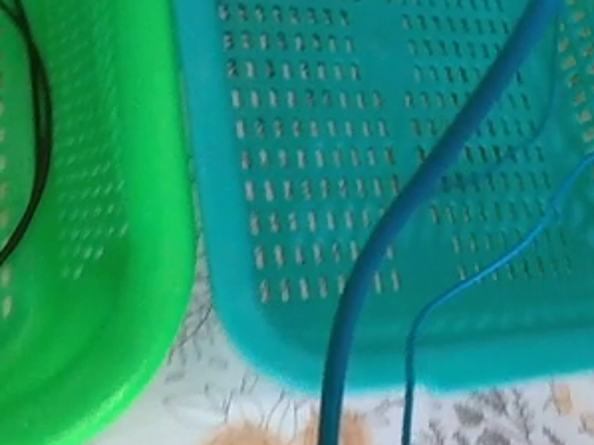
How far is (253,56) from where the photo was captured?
1.198 feet

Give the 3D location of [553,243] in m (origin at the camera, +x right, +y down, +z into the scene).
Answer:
(0.130, 0.011, 0.390)

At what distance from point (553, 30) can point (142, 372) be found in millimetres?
311

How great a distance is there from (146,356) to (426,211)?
0.193 meters

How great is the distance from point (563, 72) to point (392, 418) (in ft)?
0.686

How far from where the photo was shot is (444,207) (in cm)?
37.5

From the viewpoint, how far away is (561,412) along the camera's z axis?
36.5 centimetres

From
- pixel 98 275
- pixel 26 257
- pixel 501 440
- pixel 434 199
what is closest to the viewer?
pixel 98 275

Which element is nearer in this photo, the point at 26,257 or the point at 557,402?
the point at 26,257

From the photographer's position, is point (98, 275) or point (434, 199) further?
point (434, 199)

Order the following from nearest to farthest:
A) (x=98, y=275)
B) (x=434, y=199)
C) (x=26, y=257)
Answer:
(x=98, y=275) < (x=26, y=257) < (x=434, y=199)

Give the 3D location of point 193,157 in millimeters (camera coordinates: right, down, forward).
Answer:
(-30, -19, 227)

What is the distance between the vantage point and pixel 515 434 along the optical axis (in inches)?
13.91

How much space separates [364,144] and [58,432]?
21.7 cm

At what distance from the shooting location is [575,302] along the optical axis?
1.210 ft

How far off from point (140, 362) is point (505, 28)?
307mm

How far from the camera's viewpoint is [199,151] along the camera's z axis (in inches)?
8.94

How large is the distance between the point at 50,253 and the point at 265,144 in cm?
10.9

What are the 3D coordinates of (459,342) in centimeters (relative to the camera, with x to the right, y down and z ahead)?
(5.0, 3.7, 23.6)

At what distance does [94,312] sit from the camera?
23.6 centimetres

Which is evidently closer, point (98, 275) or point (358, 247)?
point (98, 275)

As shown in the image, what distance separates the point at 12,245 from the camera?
11.58 inches

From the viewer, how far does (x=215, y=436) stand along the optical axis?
30.7 cm
